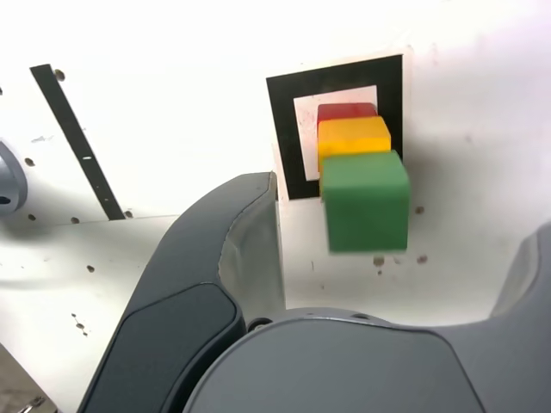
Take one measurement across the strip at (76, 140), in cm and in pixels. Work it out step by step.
Physical span ≈ 14.8 cm
Edge pixels: (39, 65), (115, 218)
Span in pixels = sqrt((115 - 39)^2 + (218 - 65)^2) = 171 px
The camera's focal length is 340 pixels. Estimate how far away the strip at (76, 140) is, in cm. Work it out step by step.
Depth = focal length * physical span / span in pixels = 340 * 14.8 / 171 = 29.4 cm
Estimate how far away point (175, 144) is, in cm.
28.9
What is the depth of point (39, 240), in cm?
37.3
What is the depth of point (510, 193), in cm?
27.0
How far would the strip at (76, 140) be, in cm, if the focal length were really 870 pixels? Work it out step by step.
Depth = focal length * physical span / span in pixels = 870 * 14.8 / 171 = 75.3 cm
